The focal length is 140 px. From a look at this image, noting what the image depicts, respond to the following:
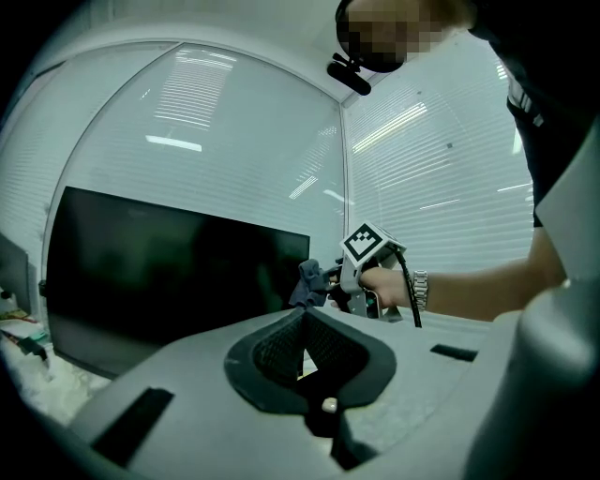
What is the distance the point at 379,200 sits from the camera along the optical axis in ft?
1.862

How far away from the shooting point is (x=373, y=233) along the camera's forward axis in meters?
0.210

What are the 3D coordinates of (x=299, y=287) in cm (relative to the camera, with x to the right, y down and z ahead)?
(-0.2, 11.1, 31.7)

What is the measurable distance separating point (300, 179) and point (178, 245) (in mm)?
515

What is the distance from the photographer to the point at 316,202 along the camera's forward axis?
24.28 inches

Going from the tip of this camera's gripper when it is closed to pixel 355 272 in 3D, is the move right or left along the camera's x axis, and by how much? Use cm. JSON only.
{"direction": "right", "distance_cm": 7.6}

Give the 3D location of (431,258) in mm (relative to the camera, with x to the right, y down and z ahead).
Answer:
(426, 61, 360)

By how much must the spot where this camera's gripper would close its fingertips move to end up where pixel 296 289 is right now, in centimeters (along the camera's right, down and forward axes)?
(-1.6, 6.2, 20.8)

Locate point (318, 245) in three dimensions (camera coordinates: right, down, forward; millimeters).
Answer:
(76, 24, 598)

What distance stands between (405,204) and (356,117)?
724mm

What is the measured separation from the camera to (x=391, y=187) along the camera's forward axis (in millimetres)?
522

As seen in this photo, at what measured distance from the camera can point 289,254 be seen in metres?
0.326

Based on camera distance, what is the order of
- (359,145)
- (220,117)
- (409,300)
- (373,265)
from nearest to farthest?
(409,300) < (373,265) < (220,117) < (359,145)

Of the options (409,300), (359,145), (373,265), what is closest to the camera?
(409,300)

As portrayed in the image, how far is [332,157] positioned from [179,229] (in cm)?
77.5

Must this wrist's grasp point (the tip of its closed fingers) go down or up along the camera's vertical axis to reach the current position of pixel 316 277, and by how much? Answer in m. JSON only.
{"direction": "down", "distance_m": 0.030}

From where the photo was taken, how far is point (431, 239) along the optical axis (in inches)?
14.49

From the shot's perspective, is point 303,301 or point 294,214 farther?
point 294,214

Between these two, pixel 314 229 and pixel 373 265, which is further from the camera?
pixel 314 229

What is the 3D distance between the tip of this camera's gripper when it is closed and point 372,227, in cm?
17.1

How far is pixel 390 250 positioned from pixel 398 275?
47 millimetres

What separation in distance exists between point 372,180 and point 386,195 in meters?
0.118

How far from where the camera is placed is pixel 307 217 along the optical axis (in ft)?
1.920

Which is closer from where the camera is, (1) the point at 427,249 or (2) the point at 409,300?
(2) the point at 409,300

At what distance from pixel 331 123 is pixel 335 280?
0.991 m

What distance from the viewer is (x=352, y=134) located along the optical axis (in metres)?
0.747

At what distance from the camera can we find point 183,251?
212 mm
